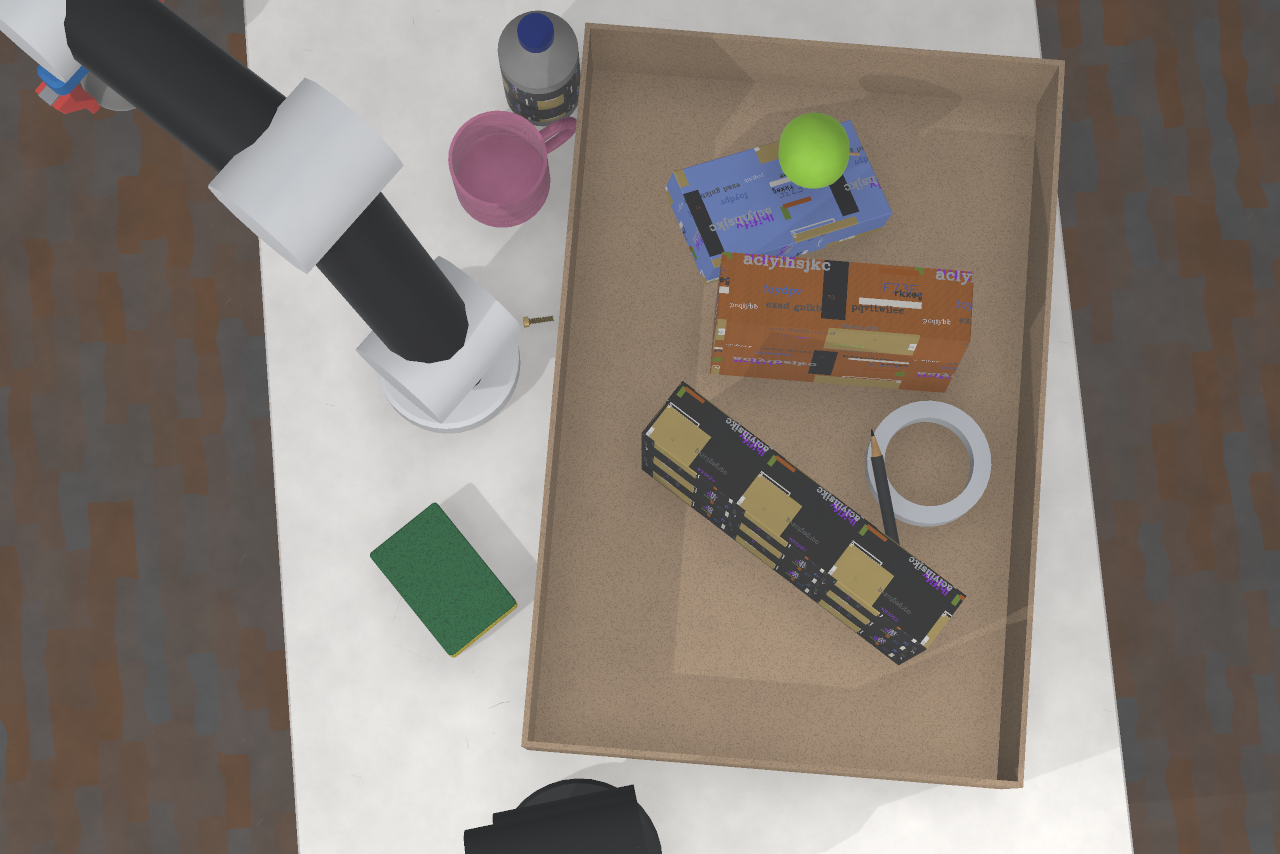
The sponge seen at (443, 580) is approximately 7 cm in width.
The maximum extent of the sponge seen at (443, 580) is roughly 11 cm.
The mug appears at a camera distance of 216 cm.
